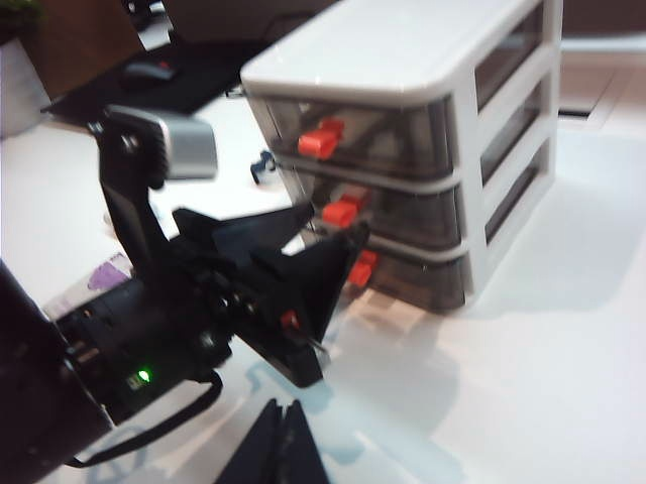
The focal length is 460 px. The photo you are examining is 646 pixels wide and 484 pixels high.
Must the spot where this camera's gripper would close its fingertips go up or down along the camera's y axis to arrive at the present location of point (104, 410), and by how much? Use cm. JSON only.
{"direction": "down", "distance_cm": 3.3}

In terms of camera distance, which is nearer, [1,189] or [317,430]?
[317,430]

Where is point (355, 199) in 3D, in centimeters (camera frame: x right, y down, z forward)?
(1.6, -2.5, 27.7)

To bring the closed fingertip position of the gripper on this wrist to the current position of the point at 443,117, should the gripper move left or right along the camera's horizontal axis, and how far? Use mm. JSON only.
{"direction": "right", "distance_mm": 62}

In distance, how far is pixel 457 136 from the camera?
8.68 inches

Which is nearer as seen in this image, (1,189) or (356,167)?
(356,167)

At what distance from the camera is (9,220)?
0.583 m

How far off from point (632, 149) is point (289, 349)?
334 mm

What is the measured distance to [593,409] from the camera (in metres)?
0.232

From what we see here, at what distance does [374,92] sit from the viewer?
8.36 inches

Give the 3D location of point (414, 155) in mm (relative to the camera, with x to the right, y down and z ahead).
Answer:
(43, -42, 228)

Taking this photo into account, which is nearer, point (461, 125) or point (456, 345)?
point (461, 125)

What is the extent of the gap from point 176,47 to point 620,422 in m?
0.934

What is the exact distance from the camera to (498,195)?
0.285 meters

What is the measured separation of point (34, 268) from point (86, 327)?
0.347 meters

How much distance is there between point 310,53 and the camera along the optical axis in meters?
0.269

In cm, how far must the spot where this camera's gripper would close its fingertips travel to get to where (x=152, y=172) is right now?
11.8

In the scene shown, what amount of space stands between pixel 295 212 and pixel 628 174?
0.256 m

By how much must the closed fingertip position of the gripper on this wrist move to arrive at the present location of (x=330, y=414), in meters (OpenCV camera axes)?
(0.010, 0.065, 0.173)

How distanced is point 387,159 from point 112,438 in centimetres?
24.6

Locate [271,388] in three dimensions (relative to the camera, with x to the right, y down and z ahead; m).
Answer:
(-0.037, 0.095, 0.293)

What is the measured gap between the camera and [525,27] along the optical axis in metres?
0.278

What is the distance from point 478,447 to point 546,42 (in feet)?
0.788

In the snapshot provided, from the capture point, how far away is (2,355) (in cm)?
16.1

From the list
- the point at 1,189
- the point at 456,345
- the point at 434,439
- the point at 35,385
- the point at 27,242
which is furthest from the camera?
the point at 1,189

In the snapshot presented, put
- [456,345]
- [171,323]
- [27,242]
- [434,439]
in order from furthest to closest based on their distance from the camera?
[27,242]
[456,345]
[434,439]
[171,323]

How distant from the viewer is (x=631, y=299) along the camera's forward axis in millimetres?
272
